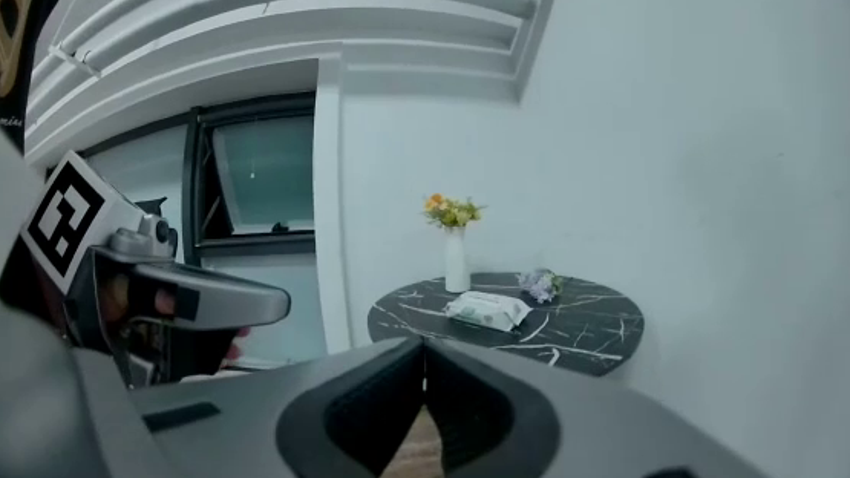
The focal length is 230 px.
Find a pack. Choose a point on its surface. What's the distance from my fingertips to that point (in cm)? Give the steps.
Where the fingertips would meet: pixel (417, 337), depth: about 10.7 cm
Pack: pixel (490, 308), depth: about 52.2 cm
Forward = object depth - fingertip depth = 52.2 - 10.7 = 41.5 cm
Right of the fingertips: about 14.7 cm
Down from the fingertips: about 13.6 cm
Total distance = sqrt(forward^2 + right^2 + down^2) = sqrt(41.5^2 + 14.7^2 + 13.6^2) = 46.1 cm
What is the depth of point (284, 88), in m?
1.082
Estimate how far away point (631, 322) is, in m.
0.415
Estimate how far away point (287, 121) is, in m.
1.282
